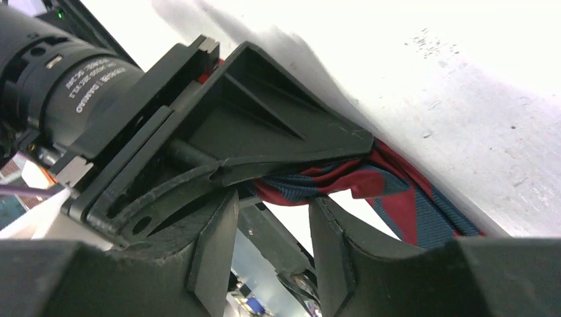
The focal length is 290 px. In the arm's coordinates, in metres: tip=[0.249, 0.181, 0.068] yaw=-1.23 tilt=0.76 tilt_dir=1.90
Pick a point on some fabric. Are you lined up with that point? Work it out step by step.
Fabric: pixel (384, 181)
Where the gripper would land if lowered straight down: (336, 137)
Gap right in the picture ≈ 0.039 m
Gap up in the picture ≈ 0.001 m
Picture right, in the arm's axes = (cos(yaw), sin(yaw)) = (cos(-1.23), sin(-1.23)) = (0.334, -0.942)
Picture up, in the arm's axes = (-sin(yaw), cos(yaw)) = (0.942, 0.334)
Move = gap right · picture right + gap up · picture up = 0.039 · (0.334, -0.942) + 0.001 · (0.942, 0.334) = (0.014, -0.036) m
New position = tip + move = (0.249, 0.181) + (0.014, -0.036) = (0.263, 0.145) m
Length of the move = √(0.014² + (-0.036)²) = 0.039 m
Lined up (within 0.02 m)? 0.039 ≥ 0.02, so no
